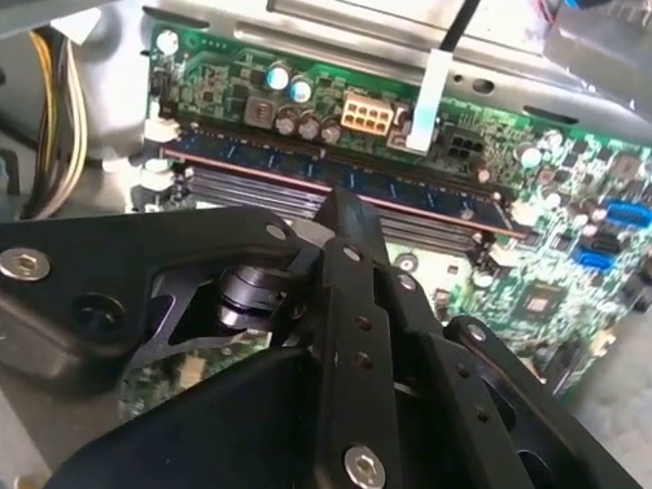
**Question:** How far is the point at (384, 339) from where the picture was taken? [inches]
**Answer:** about 3.5 in

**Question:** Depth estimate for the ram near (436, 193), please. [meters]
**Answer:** about 0.200 m

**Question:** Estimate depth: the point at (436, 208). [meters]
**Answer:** about 0.191 m

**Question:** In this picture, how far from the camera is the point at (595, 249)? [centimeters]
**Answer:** about 22.8 cm

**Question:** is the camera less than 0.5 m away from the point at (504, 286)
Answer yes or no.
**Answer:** yes

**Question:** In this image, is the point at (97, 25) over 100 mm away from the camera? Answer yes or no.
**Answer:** yes

